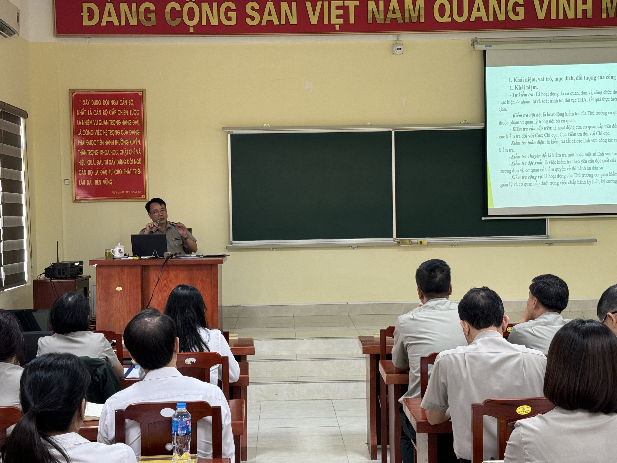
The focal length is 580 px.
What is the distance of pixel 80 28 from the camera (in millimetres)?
6346

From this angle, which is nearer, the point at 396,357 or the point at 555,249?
the point at 396,357

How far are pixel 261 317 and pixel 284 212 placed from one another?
1218 millimetres

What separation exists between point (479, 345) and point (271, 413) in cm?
267

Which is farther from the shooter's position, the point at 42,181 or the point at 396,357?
the point at 42,181

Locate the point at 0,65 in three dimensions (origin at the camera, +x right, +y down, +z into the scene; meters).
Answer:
(-3.03, -1.63, 5.71)

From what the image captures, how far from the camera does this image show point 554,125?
644 centimetres

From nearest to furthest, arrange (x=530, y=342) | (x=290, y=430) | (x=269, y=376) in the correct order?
1. (x=530, y=342)
2. (x=290, y=430)
3. (x=269, y=376)

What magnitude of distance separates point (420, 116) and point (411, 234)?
4.42 feet

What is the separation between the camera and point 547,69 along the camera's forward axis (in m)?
6.46

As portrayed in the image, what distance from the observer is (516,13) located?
6465 mm

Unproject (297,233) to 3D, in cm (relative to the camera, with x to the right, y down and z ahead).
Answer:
(-13, 3, 658)

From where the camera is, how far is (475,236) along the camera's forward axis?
658 centimetres

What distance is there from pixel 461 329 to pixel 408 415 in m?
0.64

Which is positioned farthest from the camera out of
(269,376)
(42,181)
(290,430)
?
(42,181)

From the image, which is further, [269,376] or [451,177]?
[451,177]

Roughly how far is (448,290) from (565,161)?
13.9 feet

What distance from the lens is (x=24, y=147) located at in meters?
6.20

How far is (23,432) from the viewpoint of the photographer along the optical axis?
1303 millimetres

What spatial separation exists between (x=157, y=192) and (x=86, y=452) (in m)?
5.37

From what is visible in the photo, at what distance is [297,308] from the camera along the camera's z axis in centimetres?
658

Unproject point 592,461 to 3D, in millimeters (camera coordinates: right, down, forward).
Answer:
(658, 531, 1331)

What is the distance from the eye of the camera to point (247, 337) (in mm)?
4660
